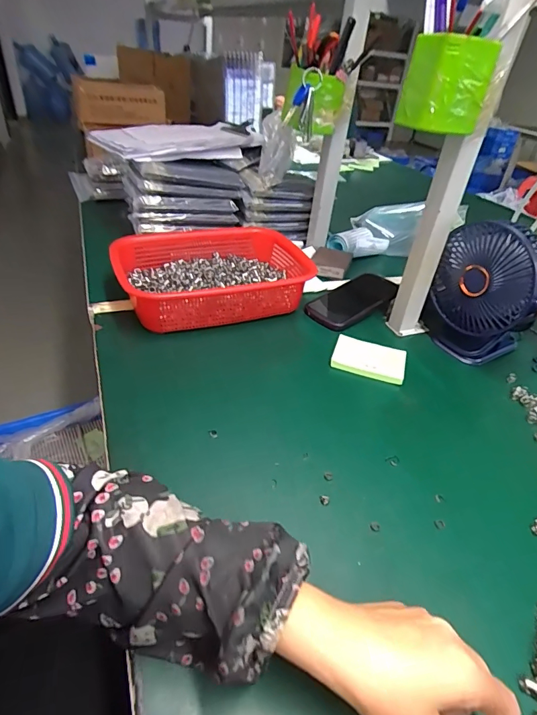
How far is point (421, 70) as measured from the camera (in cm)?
44.1

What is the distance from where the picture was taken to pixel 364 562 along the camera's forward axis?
35.1cm

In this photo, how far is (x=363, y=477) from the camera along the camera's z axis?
421 mm

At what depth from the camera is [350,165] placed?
5.553 feet

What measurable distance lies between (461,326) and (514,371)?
0.332 ft

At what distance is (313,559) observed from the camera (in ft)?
1.14

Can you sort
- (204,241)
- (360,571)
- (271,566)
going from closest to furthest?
1. (271,566)
2. (360,571)
3. (204,241)

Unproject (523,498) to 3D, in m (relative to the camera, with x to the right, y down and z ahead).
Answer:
(0.257, 0.142, 0.417)

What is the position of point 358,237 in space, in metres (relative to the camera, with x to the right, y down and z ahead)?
(0.185, -0.247, 0.851)

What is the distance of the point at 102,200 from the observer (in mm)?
1079

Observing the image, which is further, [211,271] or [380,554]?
[211,271]

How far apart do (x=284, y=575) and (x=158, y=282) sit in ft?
1.55

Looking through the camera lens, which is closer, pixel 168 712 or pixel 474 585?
pixel 168 712

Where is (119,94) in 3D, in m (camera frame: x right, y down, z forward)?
(-0.498, -0.878, 1.377)

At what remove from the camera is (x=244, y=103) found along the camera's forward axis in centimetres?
183.6

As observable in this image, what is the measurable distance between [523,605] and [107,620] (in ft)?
1.05

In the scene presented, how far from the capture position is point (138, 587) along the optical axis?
24.7cm

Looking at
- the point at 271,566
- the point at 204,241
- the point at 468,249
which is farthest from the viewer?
the point at 204,241

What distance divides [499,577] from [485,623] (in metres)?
0.04

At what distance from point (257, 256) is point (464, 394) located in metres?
0.42

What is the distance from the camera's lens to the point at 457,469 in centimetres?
44.5

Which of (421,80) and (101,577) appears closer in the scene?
(101,577)

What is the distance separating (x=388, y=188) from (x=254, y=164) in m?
1.04
